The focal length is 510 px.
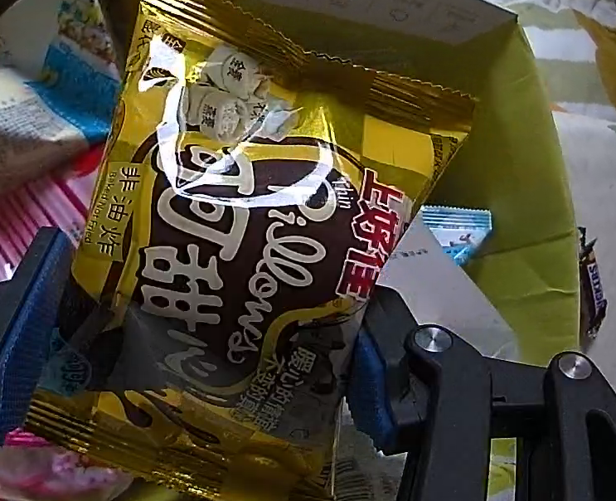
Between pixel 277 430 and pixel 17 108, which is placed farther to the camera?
pixel 17 108

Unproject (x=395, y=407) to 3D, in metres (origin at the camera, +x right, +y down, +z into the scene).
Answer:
(0.015, 0.025, 0.078)

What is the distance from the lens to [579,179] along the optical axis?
46.1 centimetres

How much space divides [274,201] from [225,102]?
0.073 feet

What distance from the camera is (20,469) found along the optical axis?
0.17 meters

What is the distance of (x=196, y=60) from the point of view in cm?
9.4

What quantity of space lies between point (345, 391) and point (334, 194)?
0.04 meters

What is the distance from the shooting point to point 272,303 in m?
0.10

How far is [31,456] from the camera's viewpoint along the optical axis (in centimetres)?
17.1

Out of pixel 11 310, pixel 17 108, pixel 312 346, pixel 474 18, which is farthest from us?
pixel 474 18

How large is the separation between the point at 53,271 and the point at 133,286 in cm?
1.6

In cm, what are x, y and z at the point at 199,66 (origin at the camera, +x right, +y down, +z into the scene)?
(-2.1, -3.6, 9.4)

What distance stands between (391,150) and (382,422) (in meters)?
0.05

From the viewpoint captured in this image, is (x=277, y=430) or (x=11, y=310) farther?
(x=277, y=430)

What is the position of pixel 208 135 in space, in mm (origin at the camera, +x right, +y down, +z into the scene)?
(-19, -22, 93)

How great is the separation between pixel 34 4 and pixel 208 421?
0.615 ft

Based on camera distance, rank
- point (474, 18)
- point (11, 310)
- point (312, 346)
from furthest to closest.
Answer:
point (474, 18), point (312, 346), point (11, 310)

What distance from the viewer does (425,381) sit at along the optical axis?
0.271 ft

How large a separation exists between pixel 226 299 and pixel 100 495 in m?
0.14

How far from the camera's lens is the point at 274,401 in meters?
0.10

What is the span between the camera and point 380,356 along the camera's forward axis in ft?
0.29

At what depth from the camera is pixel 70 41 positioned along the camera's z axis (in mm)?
185
